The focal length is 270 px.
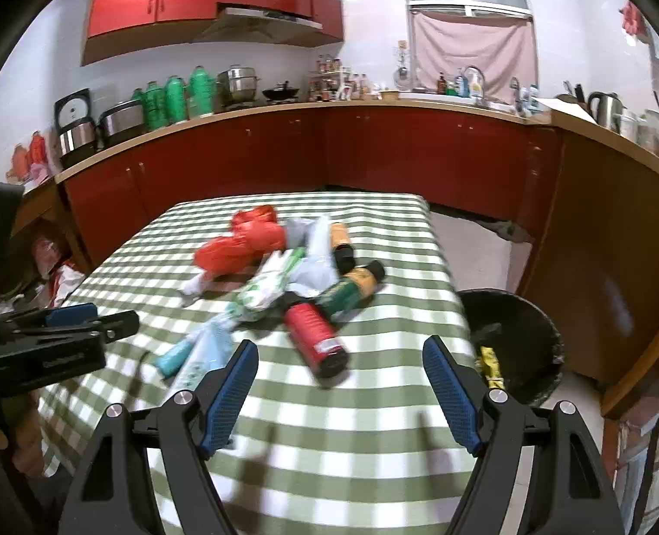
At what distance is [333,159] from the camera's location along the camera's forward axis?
6.527 feet

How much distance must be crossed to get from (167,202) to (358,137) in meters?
1.354

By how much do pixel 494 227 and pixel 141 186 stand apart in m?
1.998

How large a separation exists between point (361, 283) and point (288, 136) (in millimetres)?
1695

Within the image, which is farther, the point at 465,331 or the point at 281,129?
the point at 281,129

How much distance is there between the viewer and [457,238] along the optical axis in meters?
1.420

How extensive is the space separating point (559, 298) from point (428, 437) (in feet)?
2.291

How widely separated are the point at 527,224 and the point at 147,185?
157.9cm

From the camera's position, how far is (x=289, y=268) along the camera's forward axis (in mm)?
218

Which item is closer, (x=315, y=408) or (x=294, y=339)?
(x=315, y=408)

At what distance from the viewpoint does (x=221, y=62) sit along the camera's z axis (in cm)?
137.7

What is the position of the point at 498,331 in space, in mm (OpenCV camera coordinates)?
(274, 103, 361)

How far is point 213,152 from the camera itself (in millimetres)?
1229

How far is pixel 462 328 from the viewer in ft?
0.608

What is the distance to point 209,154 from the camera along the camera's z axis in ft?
3.980

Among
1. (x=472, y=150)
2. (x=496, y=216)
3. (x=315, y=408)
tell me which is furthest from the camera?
(x=496, y=216)

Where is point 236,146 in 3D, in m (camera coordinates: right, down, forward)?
(-0.529, -0.686, 1.327)

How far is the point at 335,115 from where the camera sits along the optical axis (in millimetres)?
1768

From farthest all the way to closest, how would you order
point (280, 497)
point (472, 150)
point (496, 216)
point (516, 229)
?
point (496, 216), point (472, 150), point (516, 229), point (280, 497)

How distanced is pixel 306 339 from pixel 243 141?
4.912ft

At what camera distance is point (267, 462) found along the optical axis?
10.9 cm

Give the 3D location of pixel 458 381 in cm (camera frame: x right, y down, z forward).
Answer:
(4.4, 3.9, 7.8)

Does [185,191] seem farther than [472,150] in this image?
No
